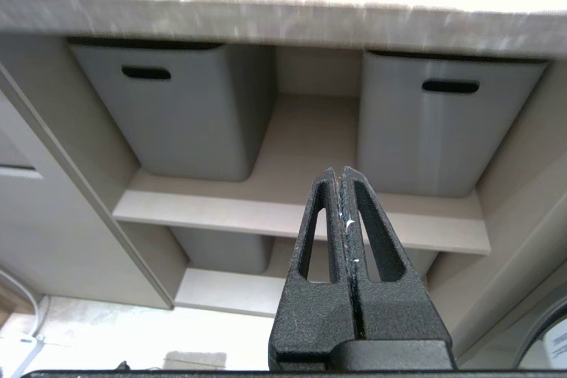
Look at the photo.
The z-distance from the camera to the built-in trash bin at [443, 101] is 48.9 cm.
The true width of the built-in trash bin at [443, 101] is 23.0 cm.
